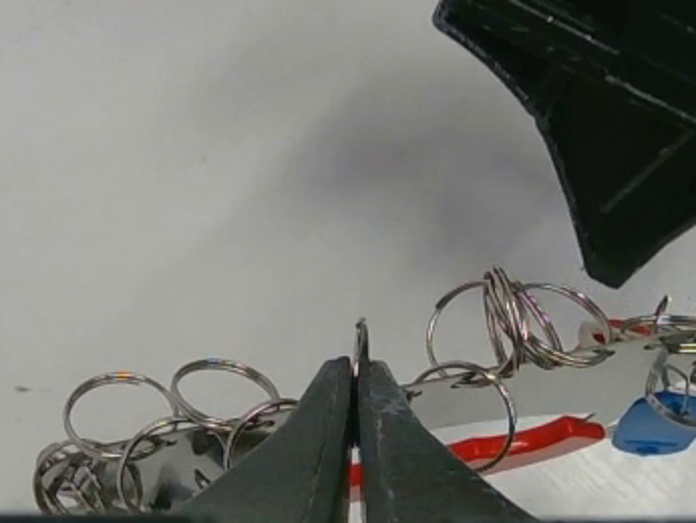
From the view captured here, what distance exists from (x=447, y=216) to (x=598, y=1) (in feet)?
0.495

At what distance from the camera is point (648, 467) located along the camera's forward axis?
29.5 cm

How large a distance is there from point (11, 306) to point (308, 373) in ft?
0.462

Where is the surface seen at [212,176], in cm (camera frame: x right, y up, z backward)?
(-6.4, 4.0, -37.5)

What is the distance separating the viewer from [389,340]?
329 mm

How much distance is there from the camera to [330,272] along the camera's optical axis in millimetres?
346

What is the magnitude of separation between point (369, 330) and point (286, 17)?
7.18 inches

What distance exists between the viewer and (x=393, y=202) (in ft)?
1.174

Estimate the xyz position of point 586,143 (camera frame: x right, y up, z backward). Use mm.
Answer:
(71, 35, -233)

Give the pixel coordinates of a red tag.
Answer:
[530, 439]

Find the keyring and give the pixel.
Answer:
(511, 326)

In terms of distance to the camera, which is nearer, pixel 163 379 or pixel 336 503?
pixel 336 503

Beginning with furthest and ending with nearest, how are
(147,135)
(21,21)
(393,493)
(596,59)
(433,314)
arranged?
(21,21)
(147,135)
(433,314)
(596,59)
(393,493)

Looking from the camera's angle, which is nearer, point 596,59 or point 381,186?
point 596,59

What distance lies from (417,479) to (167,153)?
320mm

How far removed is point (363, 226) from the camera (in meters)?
0.354

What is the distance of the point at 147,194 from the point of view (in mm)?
375

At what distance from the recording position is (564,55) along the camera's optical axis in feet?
0.684

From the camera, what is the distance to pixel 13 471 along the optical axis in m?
0.321
